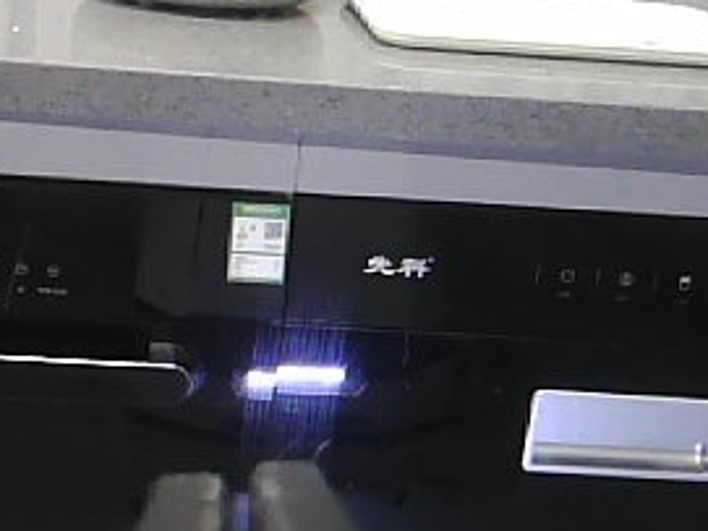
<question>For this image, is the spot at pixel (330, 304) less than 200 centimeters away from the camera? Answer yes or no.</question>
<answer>yes</answer>
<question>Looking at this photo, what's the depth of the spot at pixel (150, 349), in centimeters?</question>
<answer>about 101.7 centimeters</answer>
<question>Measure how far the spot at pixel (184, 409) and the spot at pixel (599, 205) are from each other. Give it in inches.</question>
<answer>about 14.5 inches</answer>
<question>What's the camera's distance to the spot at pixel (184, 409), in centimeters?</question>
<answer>about 104.6 centimeters</answer>
